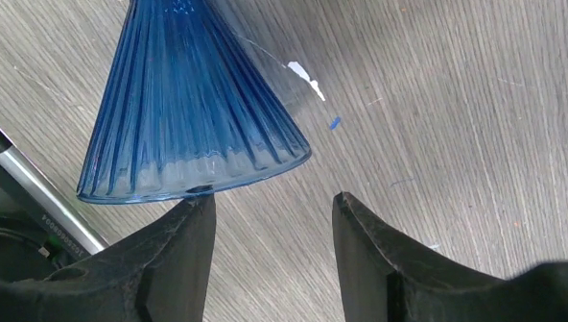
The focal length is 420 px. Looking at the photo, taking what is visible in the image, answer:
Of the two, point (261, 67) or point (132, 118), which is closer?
point (132, 118)

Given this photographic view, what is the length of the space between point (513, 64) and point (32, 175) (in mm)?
258

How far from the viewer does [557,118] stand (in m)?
0.22

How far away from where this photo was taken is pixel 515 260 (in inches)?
11.11

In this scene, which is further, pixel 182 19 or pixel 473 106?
pixel 473 106

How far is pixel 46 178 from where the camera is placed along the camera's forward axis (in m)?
0.23

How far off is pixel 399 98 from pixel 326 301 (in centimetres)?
15.7

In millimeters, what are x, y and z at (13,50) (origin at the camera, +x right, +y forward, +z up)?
(-124, 187, 51)

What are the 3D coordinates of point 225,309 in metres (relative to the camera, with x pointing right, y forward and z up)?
(-0.041, 0.292, -0.103)

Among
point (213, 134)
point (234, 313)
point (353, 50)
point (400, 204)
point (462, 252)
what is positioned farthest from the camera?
point (234, 313)

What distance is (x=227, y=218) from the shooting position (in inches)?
9.77

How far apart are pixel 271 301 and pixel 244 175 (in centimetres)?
18.2

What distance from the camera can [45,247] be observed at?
23.5cm

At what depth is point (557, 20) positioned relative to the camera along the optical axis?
0.19 m

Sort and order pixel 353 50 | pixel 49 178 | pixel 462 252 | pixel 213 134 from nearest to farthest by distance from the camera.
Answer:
pixel 213 134 < pixel 353 50 < pixel 49 178 < pixel 462 252

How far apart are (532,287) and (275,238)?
8.88 inches

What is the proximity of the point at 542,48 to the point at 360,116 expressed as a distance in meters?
0.09

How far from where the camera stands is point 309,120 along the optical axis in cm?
21.6

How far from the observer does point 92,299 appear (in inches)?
2.08

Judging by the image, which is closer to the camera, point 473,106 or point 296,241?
point 473,106

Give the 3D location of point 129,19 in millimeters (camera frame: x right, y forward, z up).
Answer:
(-60, 159, 55)

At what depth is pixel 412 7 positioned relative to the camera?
18.7 centimetres

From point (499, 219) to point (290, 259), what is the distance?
134 millimetres
